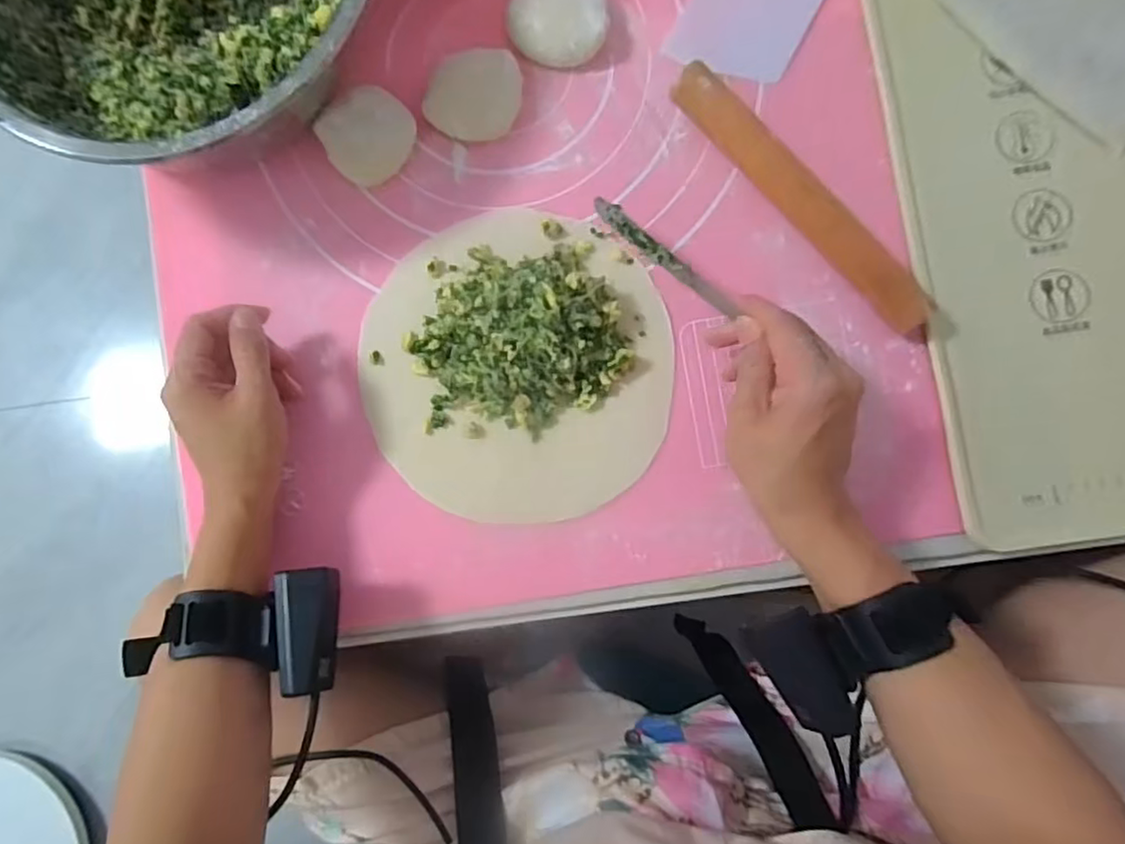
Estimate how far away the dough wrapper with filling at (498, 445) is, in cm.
39.6
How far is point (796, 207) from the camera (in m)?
0.38
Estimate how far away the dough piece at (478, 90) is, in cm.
41.6
